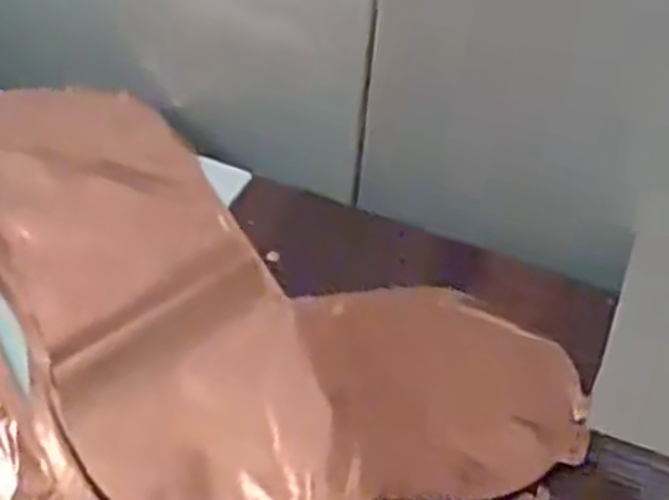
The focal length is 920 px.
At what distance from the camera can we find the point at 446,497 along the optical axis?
0.457 meters

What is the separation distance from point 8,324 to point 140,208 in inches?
4.59

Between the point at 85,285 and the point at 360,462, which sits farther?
the point at 85,285

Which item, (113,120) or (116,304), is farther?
(113,120)

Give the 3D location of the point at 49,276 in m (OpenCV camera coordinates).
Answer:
(-0.173, 0.016, 0.554)

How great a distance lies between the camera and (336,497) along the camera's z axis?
1.459 feet

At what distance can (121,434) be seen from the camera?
0.465 metres

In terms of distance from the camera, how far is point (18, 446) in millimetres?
458

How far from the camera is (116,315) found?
20.91 inches

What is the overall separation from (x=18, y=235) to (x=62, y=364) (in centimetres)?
11.7

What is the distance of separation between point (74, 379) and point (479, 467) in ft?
0.722

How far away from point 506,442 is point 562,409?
0.040m

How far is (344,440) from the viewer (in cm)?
46.7

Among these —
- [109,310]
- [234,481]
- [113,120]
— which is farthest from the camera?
[113,120]

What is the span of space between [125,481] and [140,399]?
0.157 feet

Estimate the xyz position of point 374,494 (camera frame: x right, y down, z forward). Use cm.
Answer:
(2.0, 12.1, 45.0)

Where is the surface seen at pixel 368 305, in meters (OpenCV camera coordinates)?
(0.020, 0.033, 0.540)

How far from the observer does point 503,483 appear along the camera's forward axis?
466 millimetres

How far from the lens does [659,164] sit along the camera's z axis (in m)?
0.587

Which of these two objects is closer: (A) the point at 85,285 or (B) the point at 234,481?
(B) the point at 234,481

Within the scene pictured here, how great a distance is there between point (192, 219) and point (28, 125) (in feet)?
0.498

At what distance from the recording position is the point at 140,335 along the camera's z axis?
1.694 feet

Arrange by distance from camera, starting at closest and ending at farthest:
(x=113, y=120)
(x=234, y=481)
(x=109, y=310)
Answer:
(x=234, y=481) < (x=109, y=310) < (x=113, y=120)
